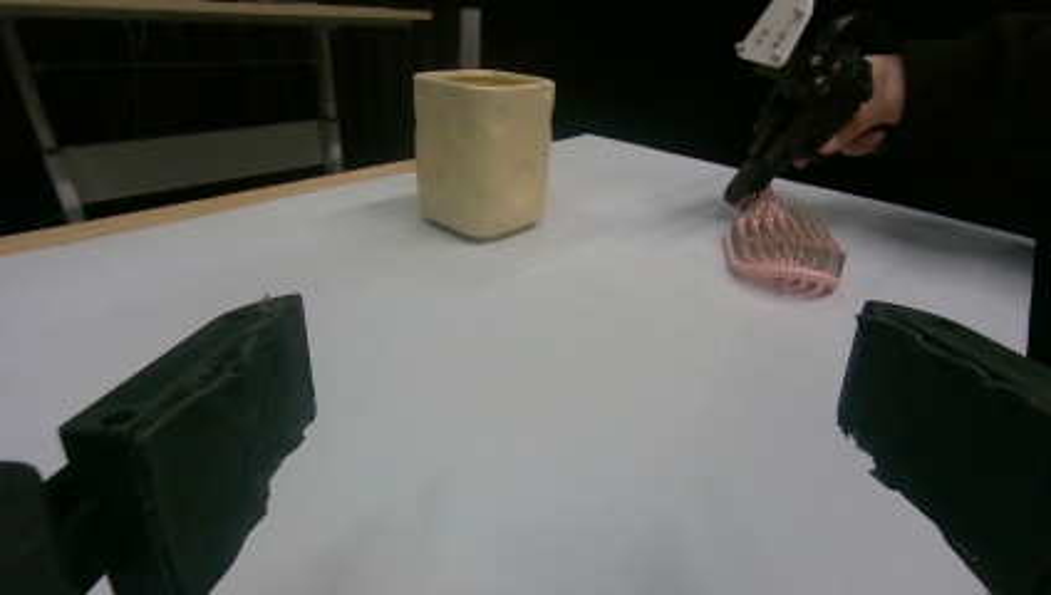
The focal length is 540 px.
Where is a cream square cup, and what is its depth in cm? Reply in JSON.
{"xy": [484, 107], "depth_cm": 35.1}
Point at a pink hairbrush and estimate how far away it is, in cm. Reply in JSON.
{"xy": [787, 254], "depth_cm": 35.6}
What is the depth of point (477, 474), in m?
0.207
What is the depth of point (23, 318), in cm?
27.8
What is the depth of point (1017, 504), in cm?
6.3
